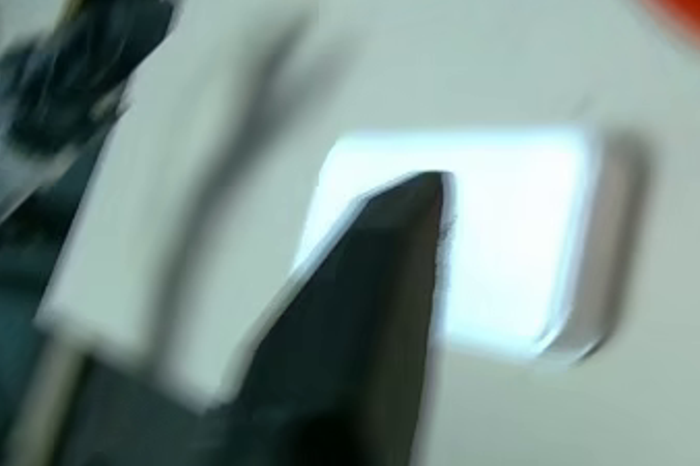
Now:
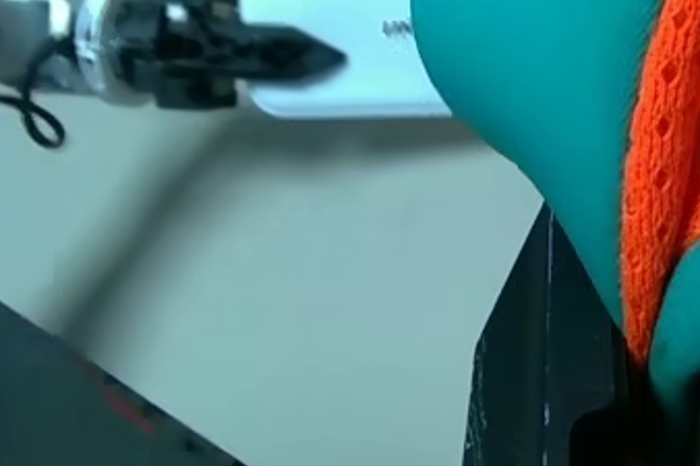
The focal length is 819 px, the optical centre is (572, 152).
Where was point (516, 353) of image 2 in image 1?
on the gripper
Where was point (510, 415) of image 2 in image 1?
on the gripper
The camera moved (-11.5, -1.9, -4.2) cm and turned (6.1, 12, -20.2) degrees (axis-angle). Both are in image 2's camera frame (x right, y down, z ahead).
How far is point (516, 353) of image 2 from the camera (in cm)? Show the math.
In image 1: it moves with the camera, so can't triangulate
Estimated depth ≈ 8.8 cm
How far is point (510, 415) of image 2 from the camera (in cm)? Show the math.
In image 1: it moves with the camera, so can't triangulate
Estimated depth ≈ 8.2 cm
